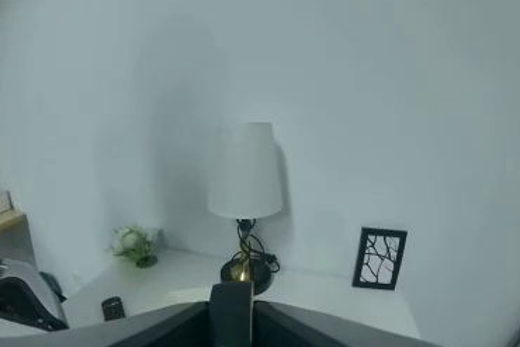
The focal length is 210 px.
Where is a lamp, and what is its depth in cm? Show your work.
Position in the image: (246, 187)
Endpoints: (210, 208), (280, 208)
Apparent size = 280 - 210 = 70 px
True size ≈ 13.9 cm
Distance from the camera = focal length × true size / apparent size = 210 × 13.9 / 70 = 41.7 cm
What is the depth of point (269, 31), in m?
0.399
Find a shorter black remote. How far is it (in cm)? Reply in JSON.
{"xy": [113, 306], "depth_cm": 41.0}
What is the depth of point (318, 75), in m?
0.400
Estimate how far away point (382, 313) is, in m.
0.385
